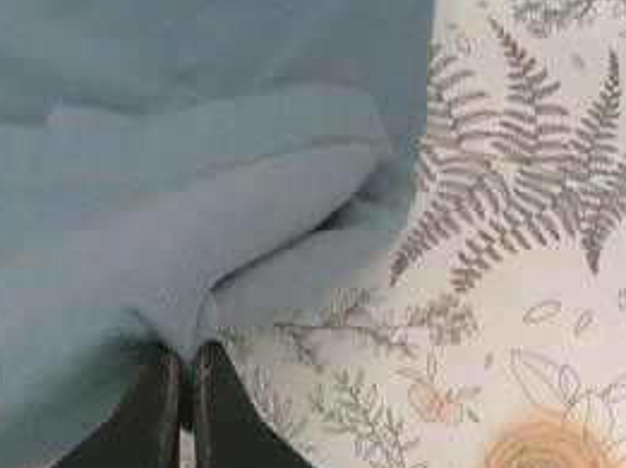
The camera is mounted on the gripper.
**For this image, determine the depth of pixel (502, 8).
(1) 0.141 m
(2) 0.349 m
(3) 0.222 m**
(2) 0.349 m

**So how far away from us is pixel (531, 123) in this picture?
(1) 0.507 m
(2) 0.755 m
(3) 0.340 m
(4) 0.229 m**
(3) 0.340 m

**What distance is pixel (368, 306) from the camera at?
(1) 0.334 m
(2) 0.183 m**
(1) 0.334 m

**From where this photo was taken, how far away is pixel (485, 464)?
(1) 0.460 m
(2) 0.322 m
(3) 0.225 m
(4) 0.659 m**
(2) 0.322 m

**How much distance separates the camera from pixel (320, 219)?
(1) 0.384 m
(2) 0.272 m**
(2) 0.272 m

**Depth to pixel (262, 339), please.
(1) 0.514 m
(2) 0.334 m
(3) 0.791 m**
(2) 0.334 m

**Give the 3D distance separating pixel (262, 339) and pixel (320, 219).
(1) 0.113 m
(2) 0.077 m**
(2) 0.077 m

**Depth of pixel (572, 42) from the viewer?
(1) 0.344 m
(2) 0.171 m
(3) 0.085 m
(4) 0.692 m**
(1) 0.344 m

